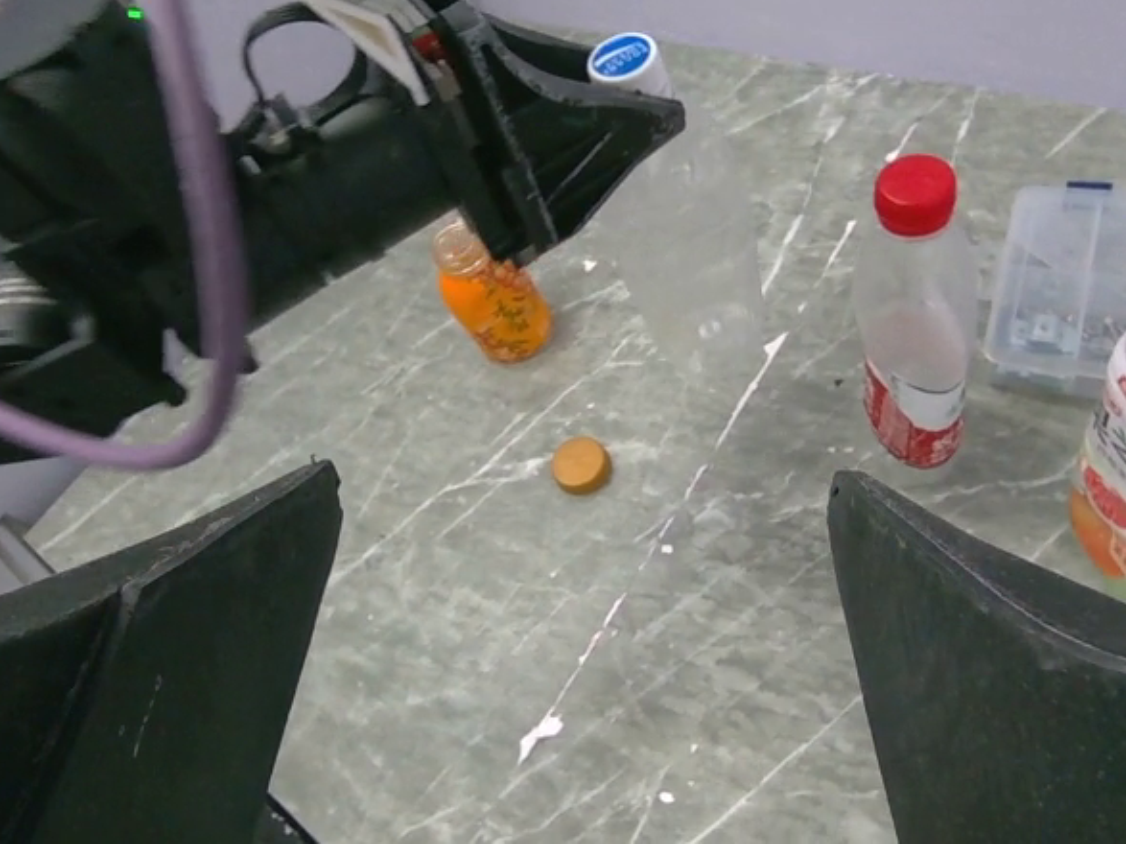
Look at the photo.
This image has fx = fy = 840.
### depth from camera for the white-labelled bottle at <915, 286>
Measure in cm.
36.2

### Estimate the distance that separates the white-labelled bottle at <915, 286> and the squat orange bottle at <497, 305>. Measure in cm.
32.0

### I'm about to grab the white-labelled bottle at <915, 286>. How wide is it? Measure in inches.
2.1

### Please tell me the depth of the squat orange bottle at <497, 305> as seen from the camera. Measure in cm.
60.0

